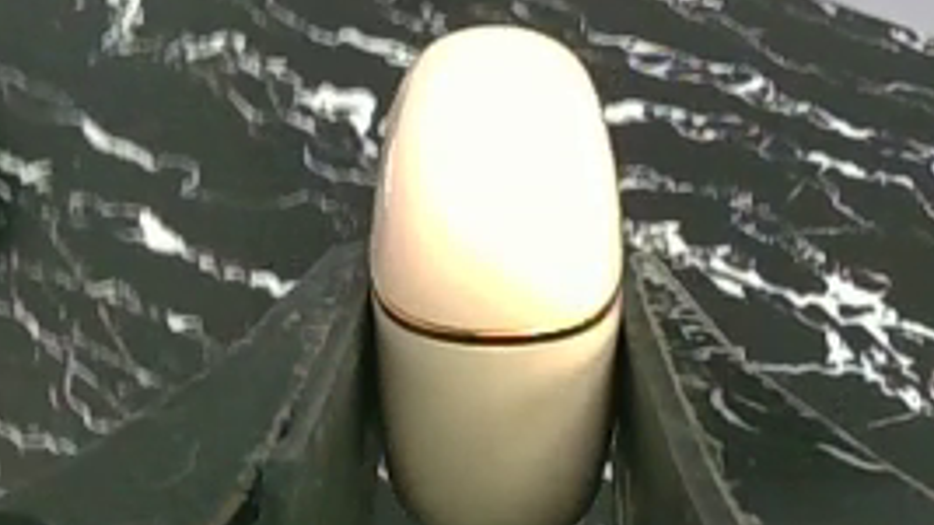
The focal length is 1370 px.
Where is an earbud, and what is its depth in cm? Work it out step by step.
Position in the image: (498, 267)
Edge pixels: (376, 288), (620, 288)
Apparent span = 620 − 376 = 244 px
Real span ≈ 2.1 cm
Depth = focal length × real span / apparent span = 1370 × 2.1 / 244 = 11.8 cm
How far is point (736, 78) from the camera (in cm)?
72.8
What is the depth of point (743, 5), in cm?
79.1
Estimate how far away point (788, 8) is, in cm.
79.3
